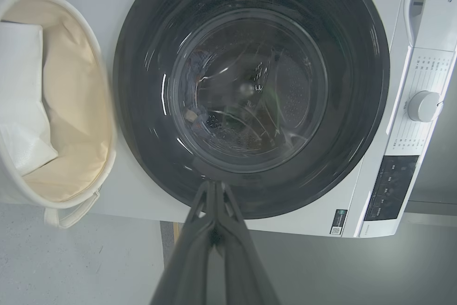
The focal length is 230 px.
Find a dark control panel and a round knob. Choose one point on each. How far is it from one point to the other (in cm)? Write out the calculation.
Dark control panel: pixel (390, 186), depth ~ 46.4 cm
Round knob: pixel (423, 105), depth ~ 37.9 cm
Offset in the image plane ~ 14.8 cm
Depth offset = 46.4 - 37.9 = 8.5 cm
Straight-line distance = sqrt(offset in the image plane**2 + depth offset**2) = sqrt(14.8**2 + 8.5**2) = 17.1 cm
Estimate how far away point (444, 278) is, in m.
1.36
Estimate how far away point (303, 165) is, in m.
0.44
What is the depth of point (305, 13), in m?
0.36
